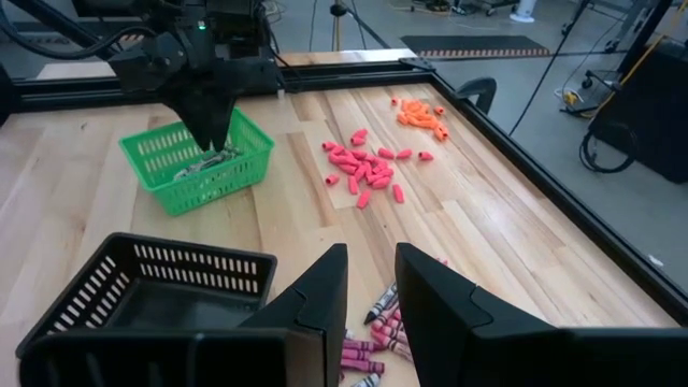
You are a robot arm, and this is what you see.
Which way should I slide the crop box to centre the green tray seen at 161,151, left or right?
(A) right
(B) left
(B) left
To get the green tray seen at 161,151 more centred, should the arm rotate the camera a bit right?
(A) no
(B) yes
(A) no
